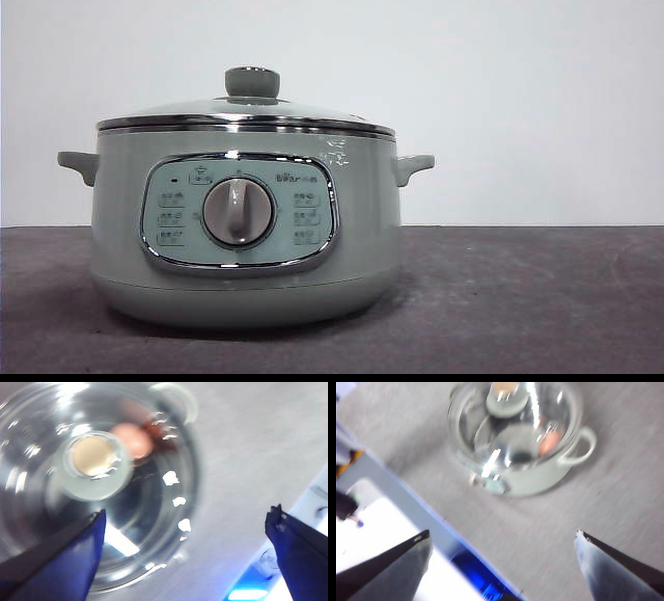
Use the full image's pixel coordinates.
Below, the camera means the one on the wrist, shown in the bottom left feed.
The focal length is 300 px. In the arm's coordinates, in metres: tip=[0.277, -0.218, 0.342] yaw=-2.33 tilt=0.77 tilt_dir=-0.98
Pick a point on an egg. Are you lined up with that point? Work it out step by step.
Egg: pixel (131, 439)
Where the gripper would land if it went straight down: (139, 561)
Offset right in the image ≈ -0.024 m
Offset up in the image ≈ 0.156 m
Image right, in the arm's axes = (cos(yaw), sin(yaw)) = (cos(-2.33), sin(-2.33)) = (-0.688, -0.725)
Image up, in the arm's axes = (-sin(yaw), cos(yaw)) = (0.725, -0.688)
Move = offset right · image right + offset up · image up = -0.024 · (-0.688, -0.725) + 0.156 · (0.725, -0.688) = (0.130, -0.090) m
New position = tip + move = (0.277, -0.218) + (0.130, -0.090) = (0.407, -0.308) m
Length of the move = √(0.130² + (-0.090)²) = 0.158 m
Lined up (within 0.02 m)? 0.158 ≥ 0.02, so no
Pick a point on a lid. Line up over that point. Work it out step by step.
Lid: pixel (86, 477)
Where the gripper would land if it went straight down: (139, 561)
Offset right in the image ≈ -0.063 m
Offset up in the image ≈ 0.065 m
Image right, in the arm's axes = (cos(yaw), sin(yaw)) = (cos(-2.33), sin(-2.33)) = (-0.688, -0.725)
Image up, in the arm's axes = (-sin(yaw), cos(yaw)) = (0.725, -0.688)
Move = offset right · image right + offset up · image up = -0.063 · (-0.688, -0.725) + 0.065 · (0.725, -0.688) = (0.090, 0.001) m
New position = tip + move = (0.277, -0.218) + (0.090, 0.001) = (0.367, -0.217) m
Length of the move = √(0.090² + 0.001²) = 0.090 m
Lined up before moving (within 0.02 m)? 0.090 ≥ 0.02, so no
